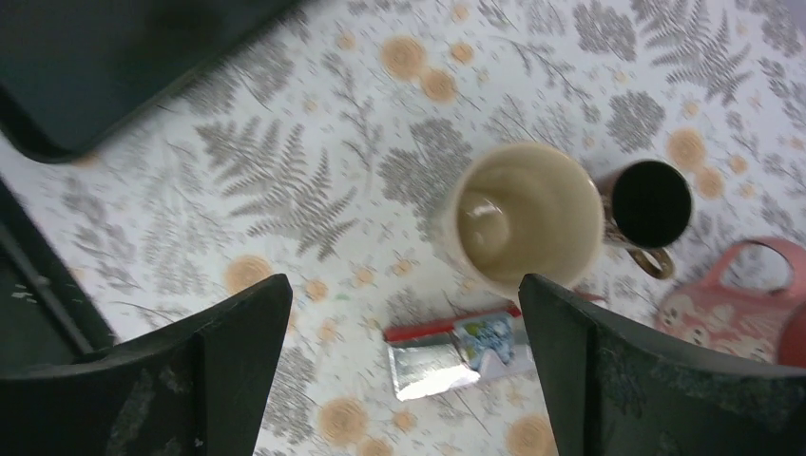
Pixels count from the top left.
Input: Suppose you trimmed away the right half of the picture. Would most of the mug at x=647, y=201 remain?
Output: No.
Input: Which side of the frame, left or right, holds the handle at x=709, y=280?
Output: Right.
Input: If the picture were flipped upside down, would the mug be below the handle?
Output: Yes.
